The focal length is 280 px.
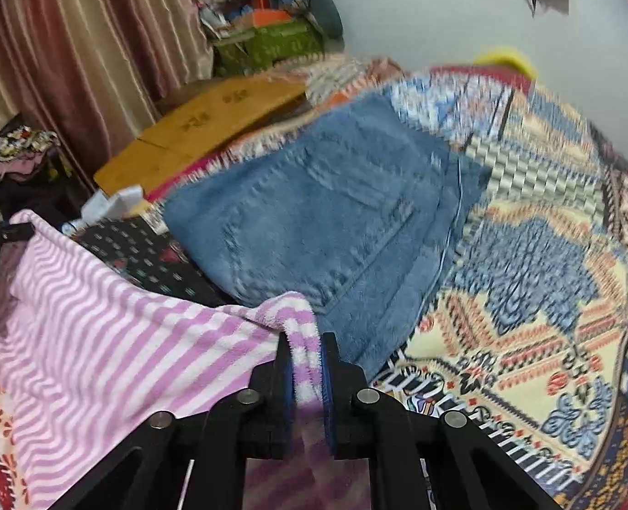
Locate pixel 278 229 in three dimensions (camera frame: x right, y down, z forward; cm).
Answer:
(-2.7, -1.9, 20.8)

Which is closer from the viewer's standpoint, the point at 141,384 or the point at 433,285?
the point at 141,384

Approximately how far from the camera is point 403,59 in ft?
3.80

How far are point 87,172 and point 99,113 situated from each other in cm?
33.5

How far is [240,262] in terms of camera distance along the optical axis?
196 mm

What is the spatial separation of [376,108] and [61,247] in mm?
369

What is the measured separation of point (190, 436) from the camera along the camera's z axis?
0.06 metres

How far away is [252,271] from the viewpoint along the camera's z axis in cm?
19.1

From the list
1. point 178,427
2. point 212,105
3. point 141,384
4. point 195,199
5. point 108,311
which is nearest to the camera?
point 178,427

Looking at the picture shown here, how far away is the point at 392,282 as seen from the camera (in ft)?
0.59

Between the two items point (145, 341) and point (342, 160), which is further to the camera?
point (342, 160)

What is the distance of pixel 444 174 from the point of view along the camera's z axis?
22.9 cm

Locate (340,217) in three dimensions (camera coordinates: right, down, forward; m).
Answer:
(0.020, -0.028, 0.208)

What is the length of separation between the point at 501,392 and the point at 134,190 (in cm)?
52.4

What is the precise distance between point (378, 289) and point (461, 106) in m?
0.39

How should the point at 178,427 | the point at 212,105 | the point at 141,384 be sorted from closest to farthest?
1. the point at 178,427
2. the point at 141,384
3. the point at 212,105

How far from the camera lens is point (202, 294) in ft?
0.63

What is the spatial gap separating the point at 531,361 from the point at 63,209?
4.955 feet

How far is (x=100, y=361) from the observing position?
0.14 meters

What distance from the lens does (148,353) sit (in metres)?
0.14

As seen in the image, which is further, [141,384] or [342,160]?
[342,160]

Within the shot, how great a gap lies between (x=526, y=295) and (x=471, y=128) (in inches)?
11.72

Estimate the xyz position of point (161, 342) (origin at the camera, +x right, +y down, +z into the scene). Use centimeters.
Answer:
(-9.2, 5.2, 14.6)
